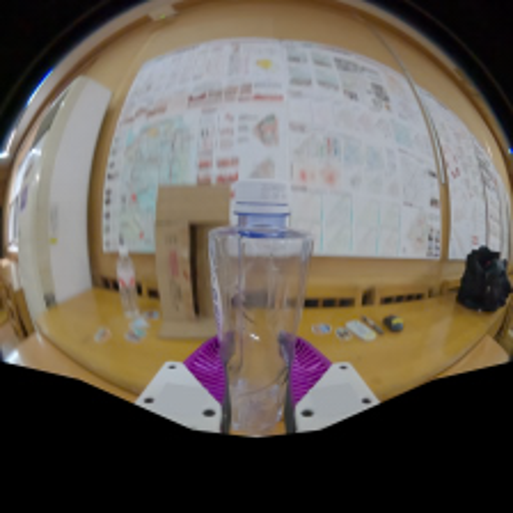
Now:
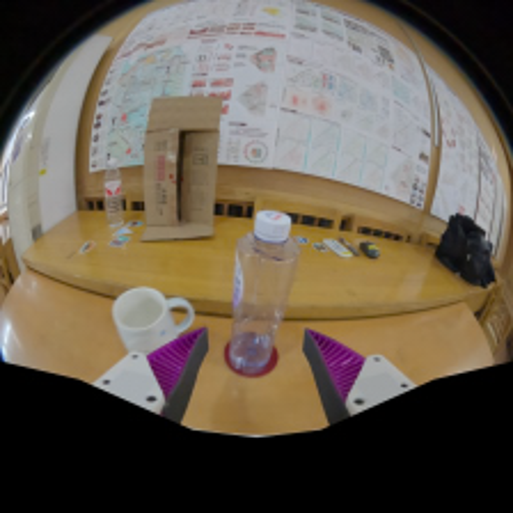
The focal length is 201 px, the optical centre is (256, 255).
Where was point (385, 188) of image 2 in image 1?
[403, 251]
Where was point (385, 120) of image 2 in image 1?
[393, 175]
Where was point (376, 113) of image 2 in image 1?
[384, 170]
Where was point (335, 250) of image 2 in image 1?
[359, 334]
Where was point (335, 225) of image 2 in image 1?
[357, 302]
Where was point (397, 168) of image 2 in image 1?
[411, 225]
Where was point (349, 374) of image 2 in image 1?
on the gripper
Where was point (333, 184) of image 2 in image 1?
[350, 260]
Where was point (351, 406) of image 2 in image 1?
on the gripper
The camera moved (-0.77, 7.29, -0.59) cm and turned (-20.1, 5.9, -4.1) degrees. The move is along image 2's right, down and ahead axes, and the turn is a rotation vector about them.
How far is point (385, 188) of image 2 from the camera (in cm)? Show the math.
In image 1: (403, 251)
Lens distortion: too large to triangulate
Depth ≈ 71.8 cm
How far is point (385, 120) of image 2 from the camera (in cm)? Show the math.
In image 1: (393, 175)
Lens distortion: too large to triangulate
Depth ≈ 55.9 cm
